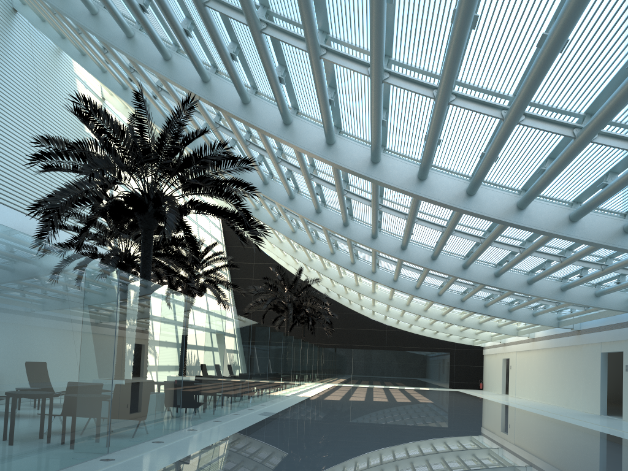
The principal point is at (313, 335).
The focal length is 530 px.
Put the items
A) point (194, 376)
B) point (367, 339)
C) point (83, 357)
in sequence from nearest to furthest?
1. point (83, 357)
2. point (194, 376)
3. point (367, 339)

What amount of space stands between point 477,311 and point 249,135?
40.2 feet

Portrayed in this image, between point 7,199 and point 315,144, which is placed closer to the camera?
point 315,144

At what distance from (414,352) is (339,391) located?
11.6 m

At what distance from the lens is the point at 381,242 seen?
1627 centimetres

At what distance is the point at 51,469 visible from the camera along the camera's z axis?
6254mm

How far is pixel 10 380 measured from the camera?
18.0ft

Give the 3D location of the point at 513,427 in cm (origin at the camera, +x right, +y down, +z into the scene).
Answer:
(530, 245, 1420)

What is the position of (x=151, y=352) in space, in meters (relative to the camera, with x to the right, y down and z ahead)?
(-2.72, 0.29, 8.96)

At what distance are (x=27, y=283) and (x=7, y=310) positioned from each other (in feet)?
1.40

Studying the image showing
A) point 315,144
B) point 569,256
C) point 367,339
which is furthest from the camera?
point 367,339

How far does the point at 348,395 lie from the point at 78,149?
18.8 m

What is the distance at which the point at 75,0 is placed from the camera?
11.2 metres

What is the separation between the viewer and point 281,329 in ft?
137

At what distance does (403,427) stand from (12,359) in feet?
31.1

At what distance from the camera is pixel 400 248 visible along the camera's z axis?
16206 millimetres

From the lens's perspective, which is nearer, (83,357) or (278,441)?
(83,357)

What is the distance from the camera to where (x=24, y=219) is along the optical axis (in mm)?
16566

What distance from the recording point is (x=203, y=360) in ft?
38.4

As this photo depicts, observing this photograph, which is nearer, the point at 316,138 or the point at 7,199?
the point at 316,138

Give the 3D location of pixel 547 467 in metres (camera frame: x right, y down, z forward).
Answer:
(3.65, 2.06, 8.34)

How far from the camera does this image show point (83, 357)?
6.84 m

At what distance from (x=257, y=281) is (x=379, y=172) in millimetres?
32388
